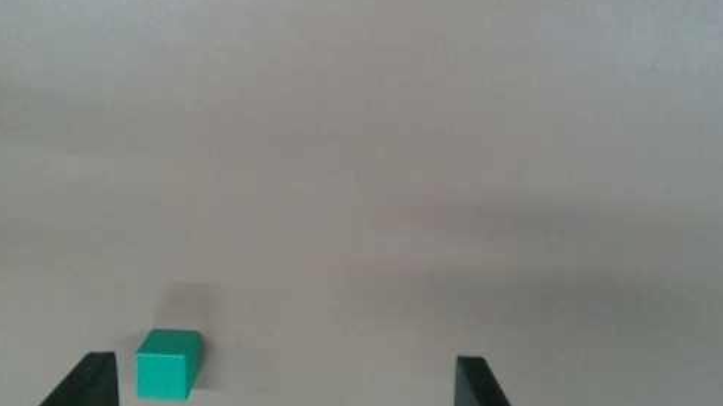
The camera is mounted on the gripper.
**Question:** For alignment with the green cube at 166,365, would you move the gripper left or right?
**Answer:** Left

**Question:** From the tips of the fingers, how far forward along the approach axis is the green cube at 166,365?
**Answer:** About 0.366 m

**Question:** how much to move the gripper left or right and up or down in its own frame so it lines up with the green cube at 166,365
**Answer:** 0.143 m to the left and 0.179 m down

